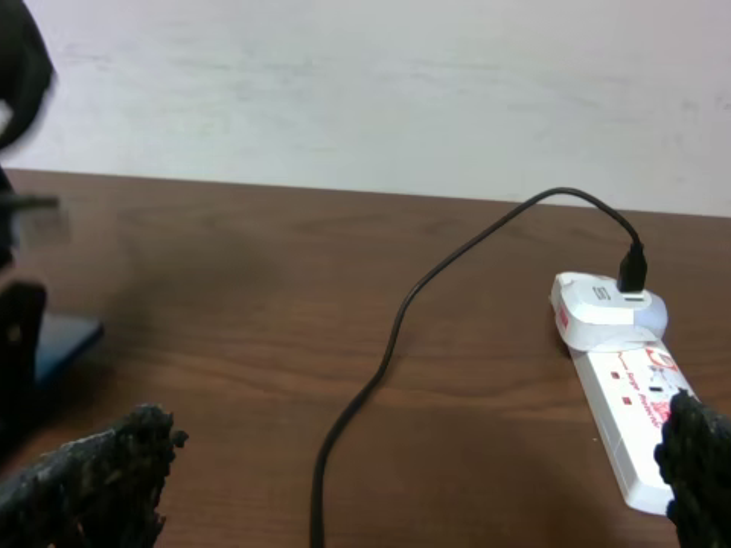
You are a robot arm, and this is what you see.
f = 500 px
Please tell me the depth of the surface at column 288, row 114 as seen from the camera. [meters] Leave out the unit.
0.586
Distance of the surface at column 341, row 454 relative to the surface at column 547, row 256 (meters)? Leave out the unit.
0.305
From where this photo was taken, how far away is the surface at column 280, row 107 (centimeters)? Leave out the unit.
58.2
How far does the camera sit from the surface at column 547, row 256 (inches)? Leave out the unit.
19.2
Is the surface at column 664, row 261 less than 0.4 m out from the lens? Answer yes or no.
No
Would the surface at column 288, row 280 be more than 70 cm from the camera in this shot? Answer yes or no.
No
